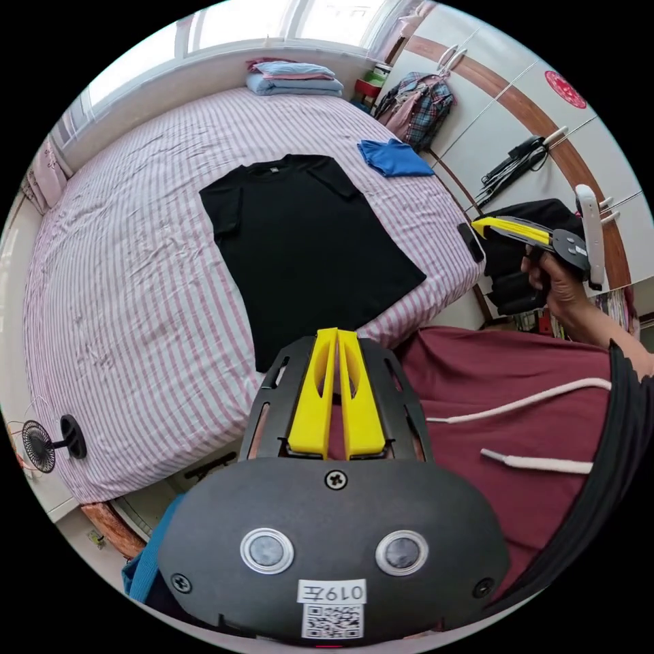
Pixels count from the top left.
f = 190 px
Would you say the spot at pixel [330, 204] sits under 100cm away from the camera?
Answer: Yes
Tell me how far into the scene the spot at pixel [275, 434] sits, measured from the camera.
Answer: Maybe 6.4cm.
How much distance separates the camera from the spot at pixel [302, 231]?
Answer: 53.0cm from the camera.
Guess how far the spot at pixel [391, 308] is from the lens.
Answer: Roughly 55.2cm.
the depth at the spot at pixel [343, 261]?
Answer: 54.5cm, roughly.
Could you figure out which of the spot at pixel [241, 189] and the spot at pixel [379, 410] is farther away?
Answer: It would be the spot at pixel [241, 189].
